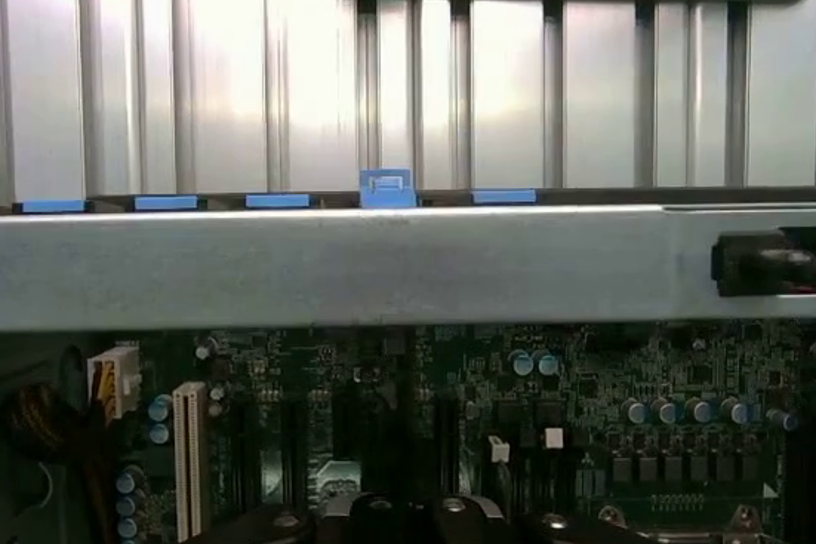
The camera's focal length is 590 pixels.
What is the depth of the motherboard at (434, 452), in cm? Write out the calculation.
Actual size ≈ 27.1 cm
Edges: (119, 452), (782, 452)
Size in pixels = 782 − 119 = 663 px
Distance = focal length × actual size / size in pixels = 590 × 27.1 / 663 = 24.1 cm
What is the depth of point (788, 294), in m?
0.085
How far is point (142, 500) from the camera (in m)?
0.237
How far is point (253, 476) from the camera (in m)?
0.237
